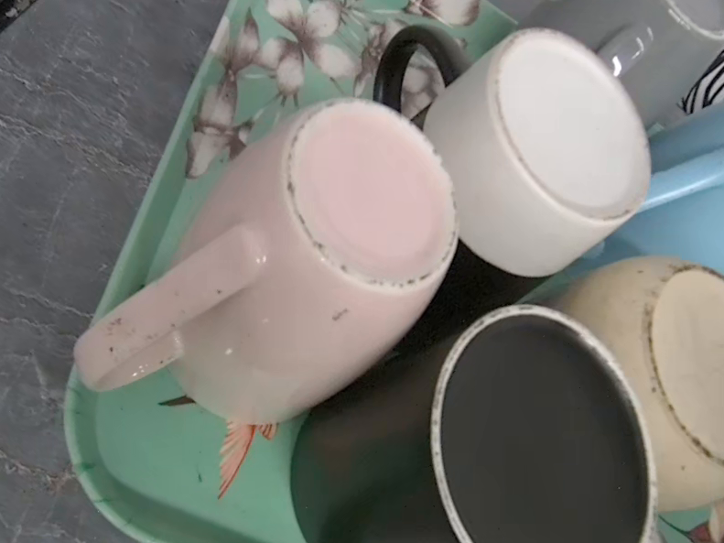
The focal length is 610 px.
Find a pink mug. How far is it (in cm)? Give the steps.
Location: (305, 268)
Edges: (199, 212), (374, 362)
Apparent span = √((374 - 199)² + (362 - 212)²) = 230 px
True span ≈ 6.3 cm
Distance from the camera = focal length × true span / apparent span = 610 × 6.3 / 230 = 16.7 cm
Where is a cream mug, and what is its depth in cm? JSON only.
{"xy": [696, 380], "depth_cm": 20.3}
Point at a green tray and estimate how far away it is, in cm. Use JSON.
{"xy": [163, 476], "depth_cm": 22.3}
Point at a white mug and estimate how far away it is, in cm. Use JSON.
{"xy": [534, 154], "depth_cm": 18.9}
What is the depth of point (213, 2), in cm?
29.0
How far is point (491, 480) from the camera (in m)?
0.161
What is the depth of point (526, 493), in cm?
16.4
